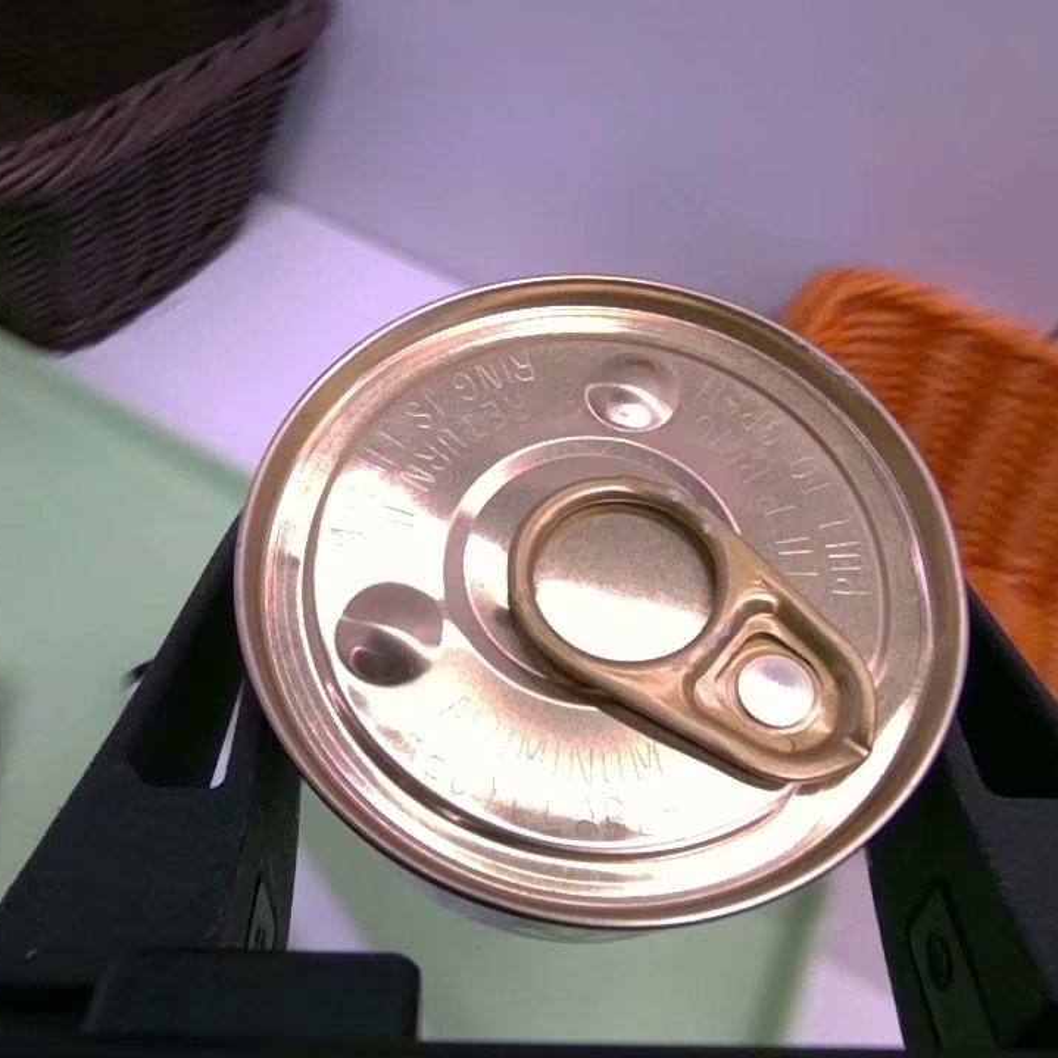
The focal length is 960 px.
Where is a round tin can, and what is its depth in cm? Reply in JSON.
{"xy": [599, 576], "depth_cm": 8.8}
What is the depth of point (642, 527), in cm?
9.1
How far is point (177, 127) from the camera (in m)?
0.309
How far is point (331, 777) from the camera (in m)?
0.079
